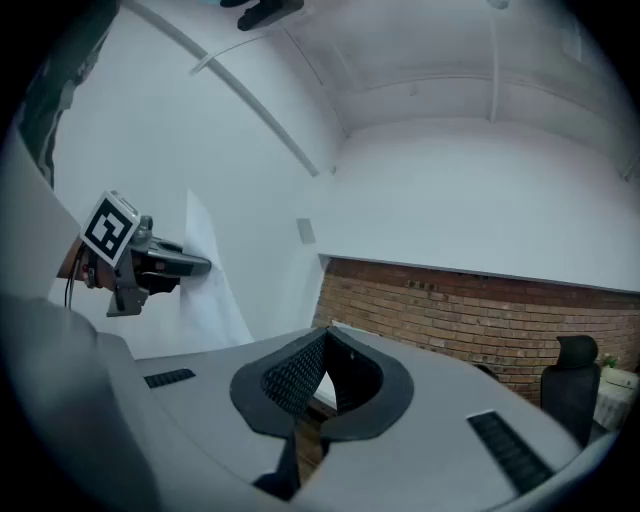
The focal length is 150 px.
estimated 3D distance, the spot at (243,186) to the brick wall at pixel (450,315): 154.6 centimetres
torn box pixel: No torn box in view
